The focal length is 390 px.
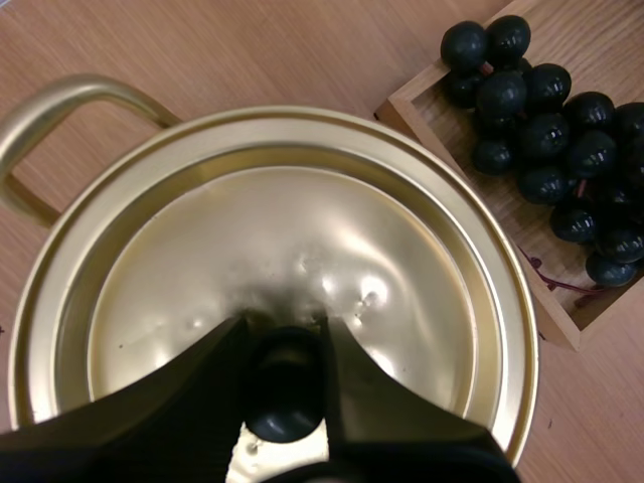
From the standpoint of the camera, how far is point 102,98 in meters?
0.107

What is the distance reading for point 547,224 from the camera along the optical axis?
0.210 metres

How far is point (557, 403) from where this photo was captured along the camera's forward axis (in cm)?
22.5

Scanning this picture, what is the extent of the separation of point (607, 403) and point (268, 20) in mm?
287

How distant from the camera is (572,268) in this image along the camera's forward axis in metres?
0.213

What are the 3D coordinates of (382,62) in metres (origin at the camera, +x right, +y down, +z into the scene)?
(0.028, -0.094, 0.206)

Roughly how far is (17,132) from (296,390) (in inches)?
3.97

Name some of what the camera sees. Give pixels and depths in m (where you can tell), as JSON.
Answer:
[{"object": "grapes", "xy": [548, 151], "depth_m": 0.169}, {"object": "gold lid", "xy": [303, 243]}, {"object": "pot handle", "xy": [60, 100], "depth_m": 0.102}]

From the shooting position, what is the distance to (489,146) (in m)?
0.180

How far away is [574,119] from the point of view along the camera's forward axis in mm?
175

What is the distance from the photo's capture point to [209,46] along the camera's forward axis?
0.638 feet

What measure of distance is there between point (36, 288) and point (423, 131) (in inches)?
6.40

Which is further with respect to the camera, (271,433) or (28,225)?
(28,225)

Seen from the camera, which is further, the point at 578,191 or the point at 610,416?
the point at 610,416

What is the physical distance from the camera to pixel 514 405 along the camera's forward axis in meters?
0.134

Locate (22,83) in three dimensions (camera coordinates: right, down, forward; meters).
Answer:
(-0.145, -0.075, 0.184)

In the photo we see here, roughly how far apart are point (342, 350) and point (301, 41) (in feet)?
0.545

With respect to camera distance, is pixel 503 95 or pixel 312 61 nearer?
pixel 503 95
